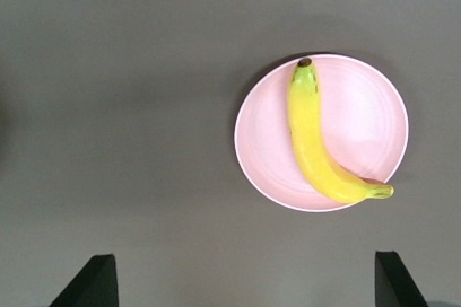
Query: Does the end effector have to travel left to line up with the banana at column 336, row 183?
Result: No.
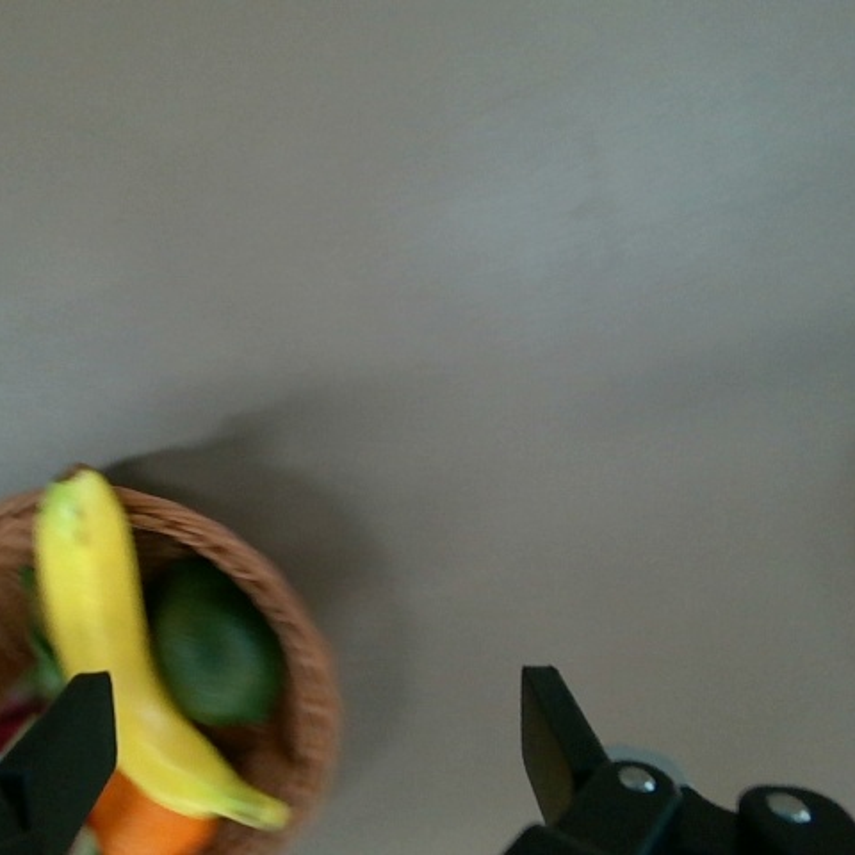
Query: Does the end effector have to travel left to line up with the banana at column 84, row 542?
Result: Yes.
